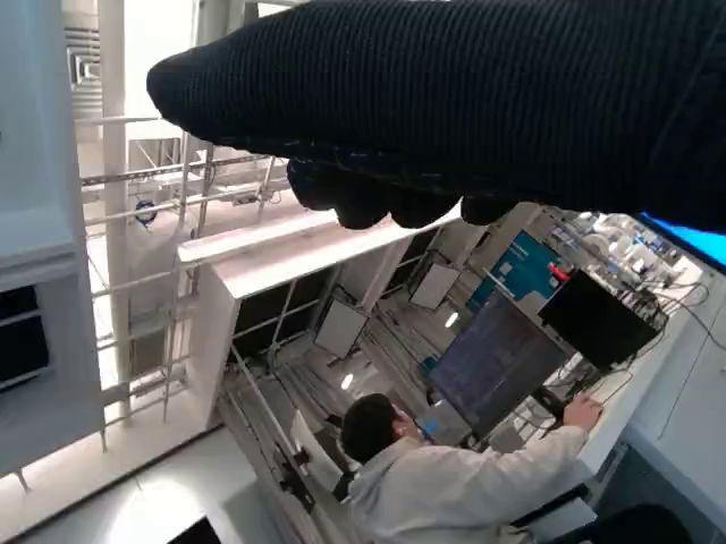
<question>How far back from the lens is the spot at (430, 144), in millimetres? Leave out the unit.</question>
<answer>64</answer>
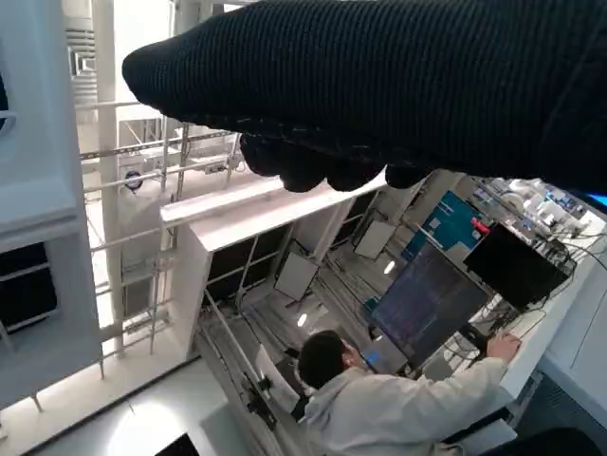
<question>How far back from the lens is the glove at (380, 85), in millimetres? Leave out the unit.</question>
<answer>59</answer>
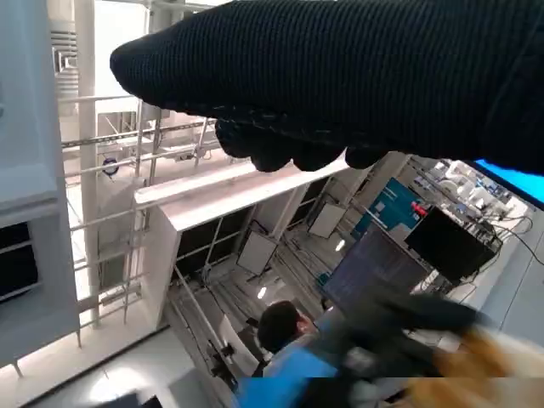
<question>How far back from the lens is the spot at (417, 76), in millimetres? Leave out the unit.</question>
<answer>53</answer>
